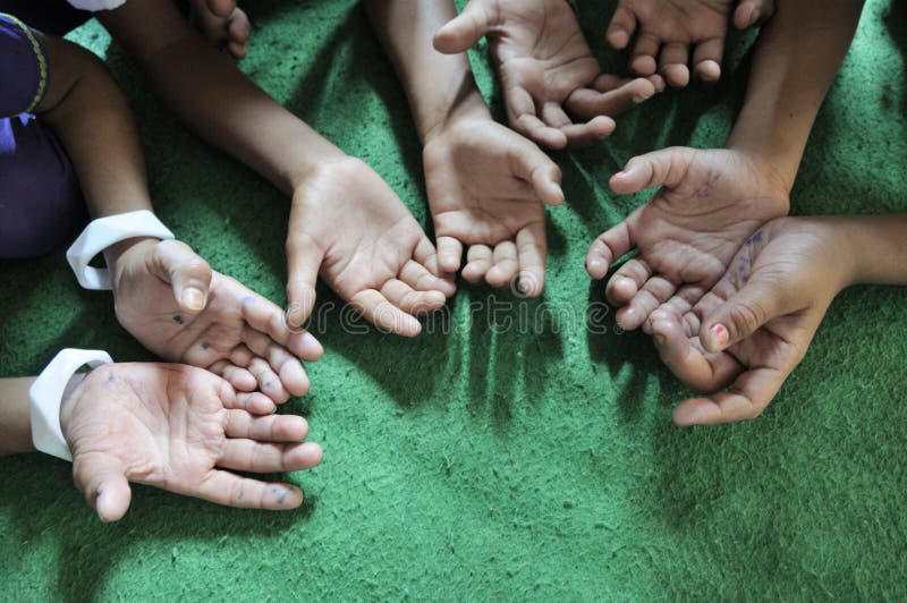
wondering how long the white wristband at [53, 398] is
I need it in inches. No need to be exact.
Estimated 2 inches.

